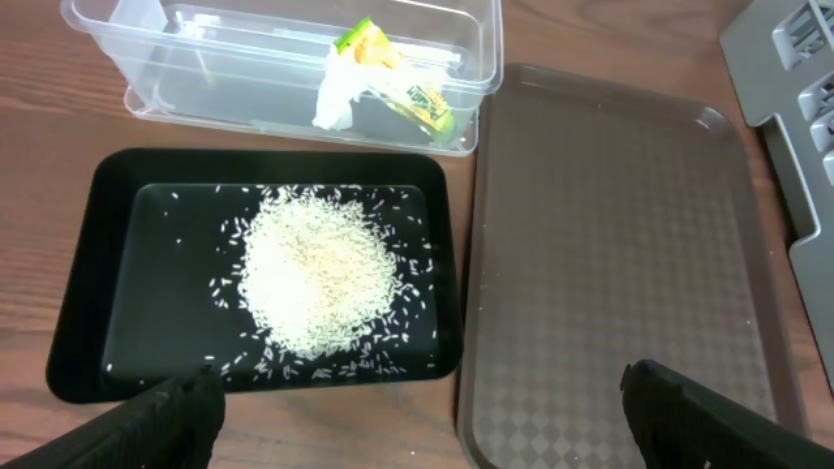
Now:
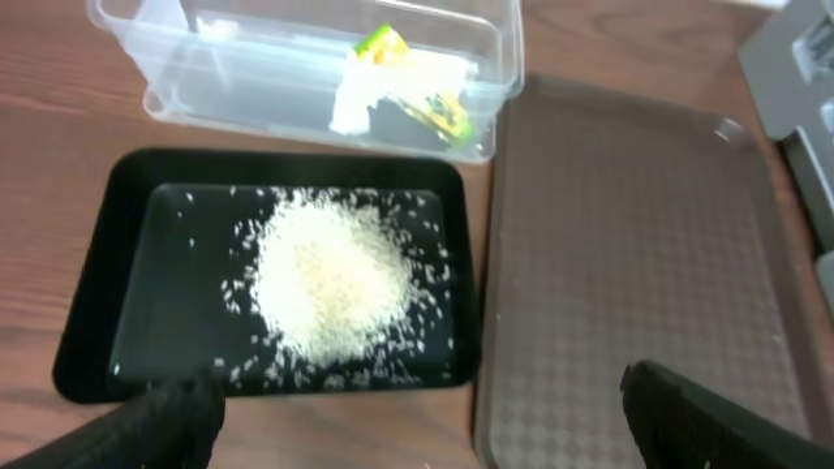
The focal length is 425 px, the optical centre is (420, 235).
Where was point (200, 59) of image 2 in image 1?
[179, 58]
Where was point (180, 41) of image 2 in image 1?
[159, 41]
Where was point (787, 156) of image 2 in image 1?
[765, 142]
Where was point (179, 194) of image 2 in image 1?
[164, 193]
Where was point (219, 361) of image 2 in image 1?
[210, 358]
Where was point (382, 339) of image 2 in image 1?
[368, 332]
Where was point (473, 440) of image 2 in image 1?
[456, 427]
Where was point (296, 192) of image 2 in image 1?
[281, 189]
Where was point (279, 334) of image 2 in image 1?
[267, 329]
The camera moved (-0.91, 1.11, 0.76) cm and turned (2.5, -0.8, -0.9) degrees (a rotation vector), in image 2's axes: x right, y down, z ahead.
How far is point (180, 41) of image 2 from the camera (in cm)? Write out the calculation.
In image 1: (159, 41)
Lens distortion: small
With the camera's turn undone = (159, 41) rotated by (-2.5, 0.8, 0.9) degrees = (175, 61)
Parallax in y = 61 − 41 = 20 px
Pixels from centre = 61 − 235 = -174 px
Depth = (focal length × move down − pixels from centre × move ahead) ÷ parallax = (425 × 1.11 − (-174) × 0.76) ÷ 20 = (471.75 − (-132.24)) ÷ 20 = 603.99 ÷ 20 = 30.2 cm
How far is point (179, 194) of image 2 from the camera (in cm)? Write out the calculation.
In image 1: (164, 193)
Lens distortion: small
With the camera's turn undone = (164, 193) rotated by (-2.5, 0.8, 0.9) degrees = (173, 208)
Parallax in y = 208 − 194 = 14 px
Pixels from centre = 208 − 235 = -27 px
Depth = (focal length × move down − pixels from centre × move ahead) ÷ parallax = (425 × 1.11 − (-27) × 0.76) ÷ 14 = (471.75 − (-20.52)) ÷ 14 = 492.27 ÷ 14 = 35.2 cm
